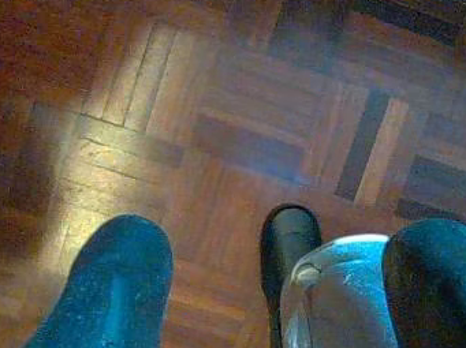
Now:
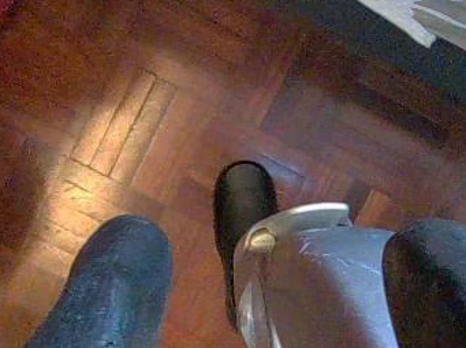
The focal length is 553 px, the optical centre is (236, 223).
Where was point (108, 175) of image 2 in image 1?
[122, 125]
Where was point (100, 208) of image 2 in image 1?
[119, 159]
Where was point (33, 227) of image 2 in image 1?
[55, 190]
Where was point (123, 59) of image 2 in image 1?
[119, 4]
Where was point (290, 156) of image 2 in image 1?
[302, 77]
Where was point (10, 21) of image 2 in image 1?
out of view
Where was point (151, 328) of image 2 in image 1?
on the gripper
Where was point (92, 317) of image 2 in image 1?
on the gripper
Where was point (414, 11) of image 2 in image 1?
out of view
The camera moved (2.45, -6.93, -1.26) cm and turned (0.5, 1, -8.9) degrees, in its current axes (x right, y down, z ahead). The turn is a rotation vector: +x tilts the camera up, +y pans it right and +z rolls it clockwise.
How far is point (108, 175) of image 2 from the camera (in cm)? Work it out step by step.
In image 1: (122, 125)
Lens distortion: small
With the camera's turn undone = (122, 125) rotated by (-0.5, -1, 8.9) degrees = (128, 112)
Parallax in y = 112 - 175 = -63 px
Pixels from centre = 112 - 223 = -111 px
Depth = (focal length · move down - pixels from centre · move ahead) / parallax = (553 · (-6.93) - (-111) · (-1.26)) / (-63) = (-3832.29 - 139.86) / (-63) = -3972.15 / (-63) = 63.1 cm
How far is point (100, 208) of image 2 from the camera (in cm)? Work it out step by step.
In image 1: (119, 159)
Lens distortion: small
With the camera's turn undone = (119, 159) rotated by (-0.5, -1, 8.9) degrees = (120, 146)
Parallax in y = 146 - 208 = -62 px
Pixels from centre = 146 - 223 = -77 px
Depth = (focal length · move down - pixels from centre · move ahead) / parallax = (553 · (-6.93) - (-77) · (-1.26)) / (-62) = (-3832.29 - 97.02) / (-62) = -3929.31 / (-62) = 63.4 cm
